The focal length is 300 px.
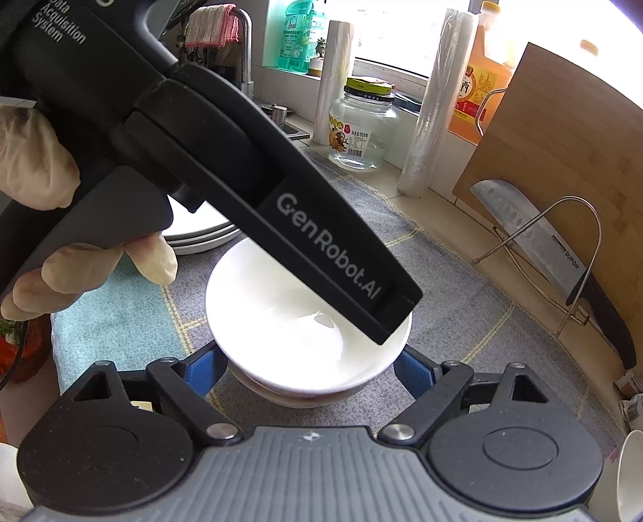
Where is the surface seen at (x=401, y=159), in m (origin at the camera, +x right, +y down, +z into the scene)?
(0.162, -0.208, 0.487)

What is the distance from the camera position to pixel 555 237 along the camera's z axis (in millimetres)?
244

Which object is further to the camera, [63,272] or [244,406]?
[244,406]

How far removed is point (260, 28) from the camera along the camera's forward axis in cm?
62.5

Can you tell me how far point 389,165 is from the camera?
50.7cm

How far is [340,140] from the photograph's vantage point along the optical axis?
1.444ft

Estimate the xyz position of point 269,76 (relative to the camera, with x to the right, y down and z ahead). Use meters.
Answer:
(-0.111, -0.552, 0.690)

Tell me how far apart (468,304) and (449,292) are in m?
0.03

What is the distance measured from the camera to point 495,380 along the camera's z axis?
0.280 feet

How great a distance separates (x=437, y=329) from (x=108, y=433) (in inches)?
10.45

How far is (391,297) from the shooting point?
72 mm

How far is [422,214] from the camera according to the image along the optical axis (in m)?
0.40

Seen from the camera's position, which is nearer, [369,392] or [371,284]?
[371,284]

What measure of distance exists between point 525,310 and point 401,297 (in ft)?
1.03

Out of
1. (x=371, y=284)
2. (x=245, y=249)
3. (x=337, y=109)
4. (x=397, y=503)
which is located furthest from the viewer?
(x=337, y=109)

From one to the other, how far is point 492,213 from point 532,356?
0.564 ft

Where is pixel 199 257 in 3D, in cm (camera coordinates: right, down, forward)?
(-11.0, -1.9, 28.4)

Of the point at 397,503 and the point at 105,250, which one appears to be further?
the point at 105,250

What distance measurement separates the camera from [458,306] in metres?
0.28

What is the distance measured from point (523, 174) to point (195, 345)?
381mm

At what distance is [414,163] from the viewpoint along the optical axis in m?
0.40

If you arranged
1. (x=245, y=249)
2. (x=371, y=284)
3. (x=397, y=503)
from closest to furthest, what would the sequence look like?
1. (x=397, y=503)
2. (x=371, y=284)
3. (x=245, y=249)

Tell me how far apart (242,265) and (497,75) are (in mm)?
433
